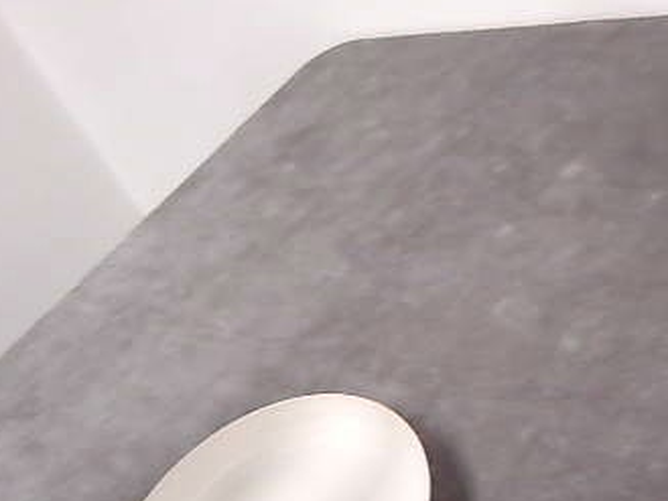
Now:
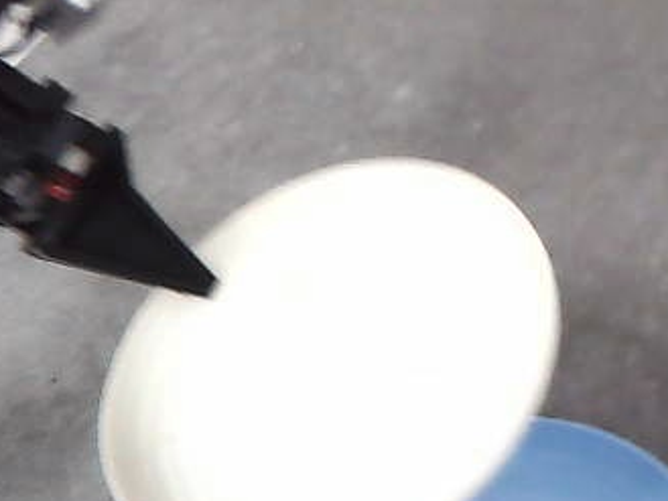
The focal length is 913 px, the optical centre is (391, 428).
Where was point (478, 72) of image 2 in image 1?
[656, 141]
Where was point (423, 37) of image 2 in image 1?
[596, 111]
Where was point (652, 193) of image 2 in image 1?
out of view
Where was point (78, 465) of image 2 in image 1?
out of view
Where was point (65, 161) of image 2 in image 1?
moved
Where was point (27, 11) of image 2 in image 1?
moved
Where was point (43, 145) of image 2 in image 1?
moved
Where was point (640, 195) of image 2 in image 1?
out of view
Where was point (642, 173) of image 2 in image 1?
out of view
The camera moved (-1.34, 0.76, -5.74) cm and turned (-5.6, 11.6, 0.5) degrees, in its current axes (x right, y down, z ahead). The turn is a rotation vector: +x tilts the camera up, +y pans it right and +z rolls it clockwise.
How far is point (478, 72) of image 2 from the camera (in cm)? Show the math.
Same point in image 1: (656, 141)
Lens distortion: small
Without the rotation = (656, 141) rotated by (5.6, -11.6, -0.5) degrees = (467, 51)
Parallax in y = 51 - 72 = -21 px
Pixels from centre = 51 - 428 = -377 px
Depth = (focal length × move down - pixels from centre × move ahead) / parallax = (913 × 0.76 - (-377) × (-5.74)) / (-21) = (693.88 - 2163.98) / (-21) = -1470.1 / (-21) = 70.0 cm
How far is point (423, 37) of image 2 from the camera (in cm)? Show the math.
Same point in image 1: (596, 111)
Lens distortion: small
Without the rotation = (596, 111) rotated by (5.6, -11.6, -0.5) degrees = (409, 15)
Parallax in y = 15 - 37 = -22 px
Pixels from centre = 15 - 428 = -413 px
Depth = (focal length × move down - pixels from centre × move ahead) / parallax = (913 × 0.76 - (-413) × (-5.74)) / (-22) = (693.88 - 2370.62) / (-22) = -1676.74 / (-22) = 76.2 cm
